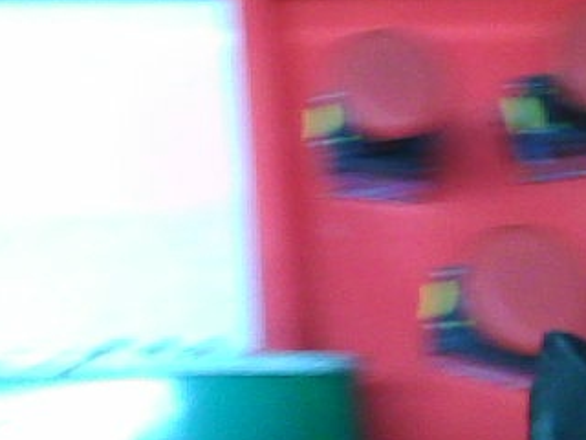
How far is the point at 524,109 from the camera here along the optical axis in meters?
0.332

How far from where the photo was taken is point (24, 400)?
0.255 m

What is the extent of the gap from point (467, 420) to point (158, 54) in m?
0.187

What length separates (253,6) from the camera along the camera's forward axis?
1.135 feet

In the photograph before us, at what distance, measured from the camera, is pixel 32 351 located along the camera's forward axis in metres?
0.329

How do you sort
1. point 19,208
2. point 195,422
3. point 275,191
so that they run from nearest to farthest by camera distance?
point 195,422 < point 275,191 < point 19,208

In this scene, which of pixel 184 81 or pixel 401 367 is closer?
pixel 401 367

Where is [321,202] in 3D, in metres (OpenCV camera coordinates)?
(0.011, -0.007, 0.350)

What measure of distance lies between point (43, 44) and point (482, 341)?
0.215 m

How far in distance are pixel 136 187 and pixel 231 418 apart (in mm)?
125

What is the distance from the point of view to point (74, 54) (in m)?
0.370

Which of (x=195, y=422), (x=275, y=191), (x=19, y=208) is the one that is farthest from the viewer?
(x=19, y=208)

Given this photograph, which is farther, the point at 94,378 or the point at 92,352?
the point at 92,352

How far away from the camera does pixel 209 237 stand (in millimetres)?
347

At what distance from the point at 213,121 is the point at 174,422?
0.145 m

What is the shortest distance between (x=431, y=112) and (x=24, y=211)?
0.164 metres

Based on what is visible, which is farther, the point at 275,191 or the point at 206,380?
the point at 275,191

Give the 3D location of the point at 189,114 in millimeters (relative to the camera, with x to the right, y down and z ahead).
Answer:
(-42, -43, 364)

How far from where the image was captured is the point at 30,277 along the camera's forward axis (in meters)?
0.338

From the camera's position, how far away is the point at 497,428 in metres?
0.327

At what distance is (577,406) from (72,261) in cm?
26.3

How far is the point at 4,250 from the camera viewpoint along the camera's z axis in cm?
34.1

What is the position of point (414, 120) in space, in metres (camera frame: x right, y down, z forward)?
(0.037, -0.031, 0.281)
